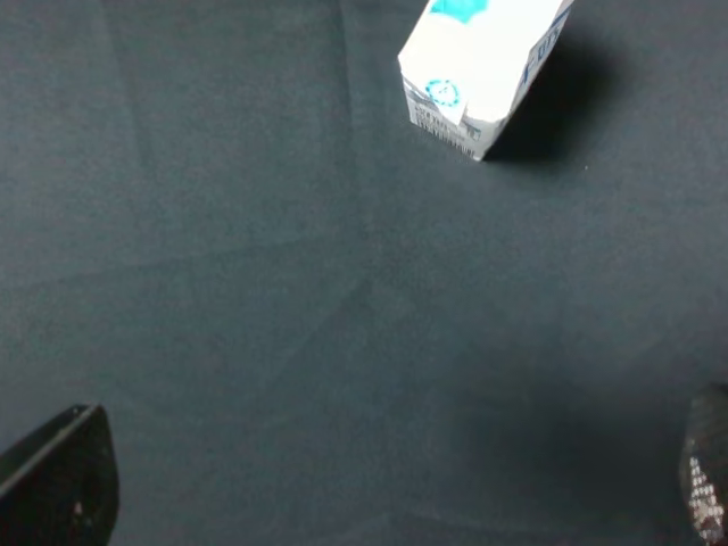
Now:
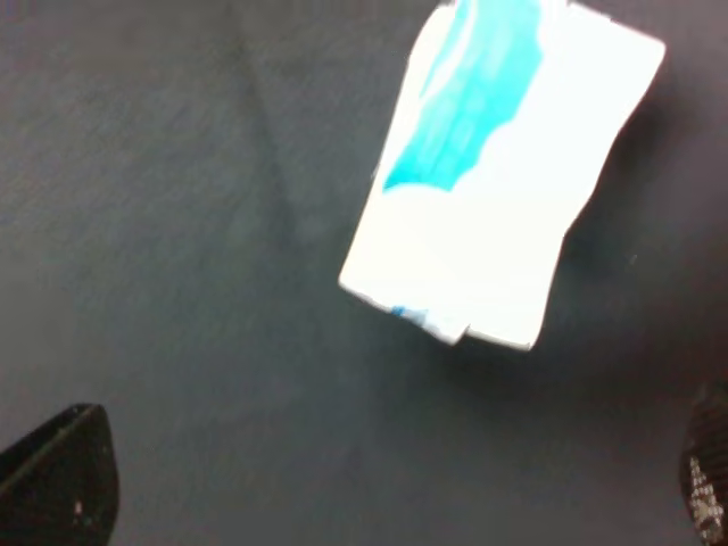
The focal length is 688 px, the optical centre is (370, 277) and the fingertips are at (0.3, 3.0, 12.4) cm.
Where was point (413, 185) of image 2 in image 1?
[445, 16]
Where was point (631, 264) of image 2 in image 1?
[584, 170]
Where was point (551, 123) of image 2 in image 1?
out of view
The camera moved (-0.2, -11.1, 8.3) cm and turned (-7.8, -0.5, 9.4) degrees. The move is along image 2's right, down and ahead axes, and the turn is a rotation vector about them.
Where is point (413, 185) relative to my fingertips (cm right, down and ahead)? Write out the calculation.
In image 1: (445, 16)
Lens distortion: small
With the camera's turn undone = (445, 16) rotated by (7.8, 0.5, -9.4) degrees = (402, -108)
Shift in y = -108 - 185 = -293 px
Pixels from centre = -108 - 277 = -385 px
Depth = (focal length × move down - pixels from centre × move ahead) / shift = (688 × (-11.1) - (-385) × 8.3) / (-293) = (-7636.8 - (-3195.5)) / (-293) = -4441.3 / (-293) = 15.2 cm
Right of the camera = (x - centre x) × depth / focal length = (413 - 370) × 15.2 / 688 = 1.0 cm
Down from the camera = (y - centre y) × depth / focal length = (185 - 277) × 15.2 / 688 = -2.0 cm
From the fingertips = (right, down, depth) - fingertips = (1.0, -2.0, 15.2) - (0.3, 3.0, 12.4) = (0.7, -5.0, 2.8) cm
Between the fingers? no
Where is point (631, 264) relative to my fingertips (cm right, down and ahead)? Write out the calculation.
In image 1: (584, 170)
Lens distortion: small
With the camera's turn undone = (584, 170) rotated by (7.8, 0.5, -9.4) degrees = (569, 35)
Shift in y = 35 - 264 = -229 px
Pixels from centre = 35 - 277 = -242 px
Depth = (focal length × move down - pixels from centre × move ahead) / shift = (688 × (-11.1) - (-242) × 8.3) / (-229) = (-7636.8 - (-2008.6)) / (-229) = -5628.2 / (-229) = 24.6 cm
Right of the camera = (x - centre x) × depth / focal length = (631 - 370) × 24.6 / 688 = 9.3 cm
Down from the camera = (y - centre y) × depth / focal length = (264 - 277) × 24.6 / 688 = -0.5 cm
From the fingertips = (right, down, depth) - fingertips = (9.3, -0.5, 24.6) - (0.3, 3.0, 12.4) = (9.0, -3.5, 12.2) cm
Between the fingers? no
